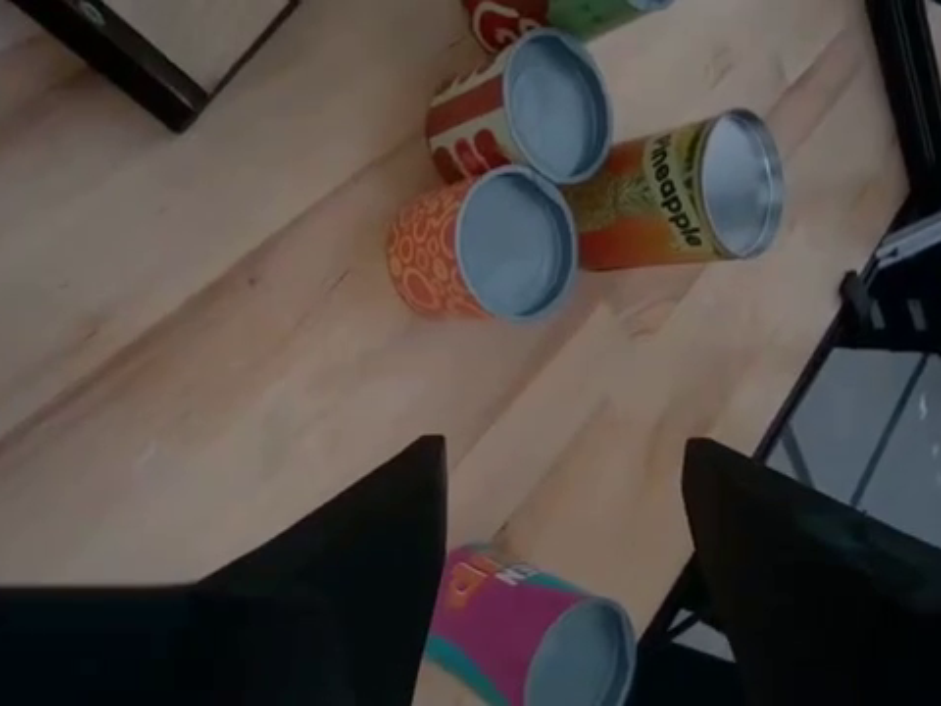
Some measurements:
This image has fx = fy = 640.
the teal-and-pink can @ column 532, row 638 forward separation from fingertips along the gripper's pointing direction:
101 millimetres
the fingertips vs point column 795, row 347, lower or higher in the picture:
lower
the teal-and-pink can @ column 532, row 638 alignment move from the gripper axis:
left: 4 millimetres, then down: 134 millimetres
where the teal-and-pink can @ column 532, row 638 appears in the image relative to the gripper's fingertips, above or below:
below
